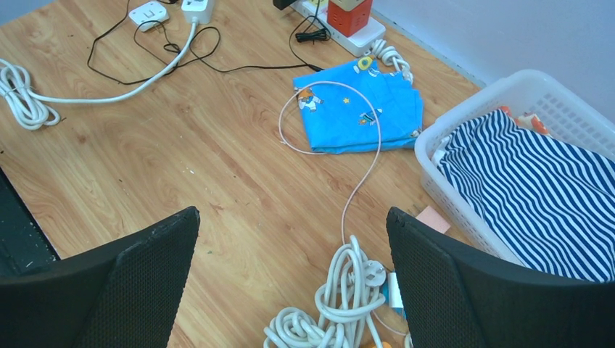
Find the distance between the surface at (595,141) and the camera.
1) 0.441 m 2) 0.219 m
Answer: 1
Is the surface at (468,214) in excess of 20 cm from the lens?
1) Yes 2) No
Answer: 1
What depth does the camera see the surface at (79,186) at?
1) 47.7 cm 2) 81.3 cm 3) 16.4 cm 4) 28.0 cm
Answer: 1
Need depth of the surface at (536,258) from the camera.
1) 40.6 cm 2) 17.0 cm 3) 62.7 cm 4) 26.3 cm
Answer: 1
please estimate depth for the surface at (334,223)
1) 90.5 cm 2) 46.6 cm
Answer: 2
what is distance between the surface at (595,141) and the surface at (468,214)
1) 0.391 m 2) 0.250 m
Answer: 2
